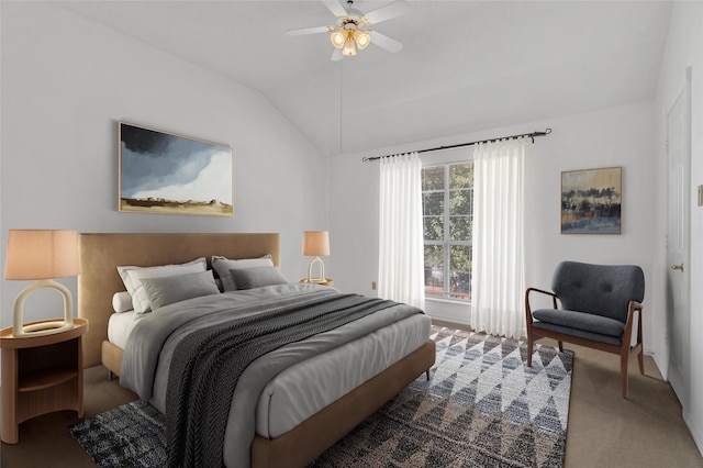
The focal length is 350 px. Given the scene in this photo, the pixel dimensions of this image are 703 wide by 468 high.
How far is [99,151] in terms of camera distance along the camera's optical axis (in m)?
3.20

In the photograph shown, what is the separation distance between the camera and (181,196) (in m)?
3.78

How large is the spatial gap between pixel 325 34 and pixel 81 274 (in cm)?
313

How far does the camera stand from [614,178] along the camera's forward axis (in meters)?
3.59

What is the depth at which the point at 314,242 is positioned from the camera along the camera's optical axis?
4.47m

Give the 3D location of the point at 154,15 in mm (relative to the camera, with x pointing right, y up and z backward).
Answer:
(-1782, 1970, -3121)

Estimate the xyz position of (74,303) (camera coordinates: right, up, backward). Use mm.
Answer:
(-2445, -615, -3045)

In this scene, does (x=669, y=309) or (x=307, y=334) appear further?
(x=669, y=309)

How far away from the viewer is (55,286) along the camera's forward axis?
7.48 feet

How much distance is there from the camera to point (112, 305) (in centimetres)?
311

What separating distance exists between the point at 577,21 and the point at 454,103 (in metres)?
1.42

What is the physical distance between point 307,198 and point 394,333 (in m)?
3.45

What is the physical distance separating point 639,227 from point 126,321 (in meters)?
4.83

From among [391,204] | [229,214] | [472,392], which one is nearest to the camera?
[472,392]

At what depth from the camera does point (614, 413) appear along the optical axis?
2391 millimetres

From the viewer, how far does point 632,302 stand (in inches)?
105

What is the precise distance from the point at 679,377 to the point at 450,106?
333 cm

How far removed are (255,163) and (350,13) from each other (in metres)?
2.56

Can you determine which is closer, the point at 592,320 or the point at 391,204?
the point at 592,320

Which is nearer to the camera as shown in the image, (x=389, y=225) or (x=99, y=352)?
(x=99, y=352)

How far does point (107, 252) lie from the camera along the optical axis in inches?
122

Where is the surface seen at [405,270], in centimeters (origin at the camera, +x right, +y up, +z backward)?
(78, -53, -494)

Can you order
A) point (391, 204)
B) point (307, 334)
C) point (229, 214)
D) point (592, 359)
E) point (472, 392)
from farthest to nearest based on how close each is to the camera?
point (391, 204)
point (229, 214)
point (592, 359)
point (472, 392)
point (307, 334)
